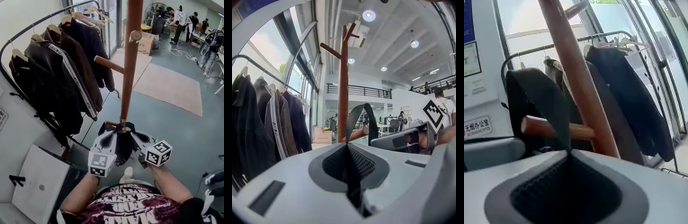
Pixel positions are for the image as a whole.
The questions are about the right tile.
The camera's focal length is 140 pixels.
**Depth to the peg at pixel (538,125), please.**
127 millimeters

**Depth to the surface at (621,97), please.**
666 millimeters

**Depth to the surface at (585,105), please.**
175 millimeters

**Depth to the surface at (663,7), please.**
1921 millimeters

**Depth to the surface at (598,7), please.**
1347 millimeters

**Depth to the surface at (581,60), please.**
170 millimeters

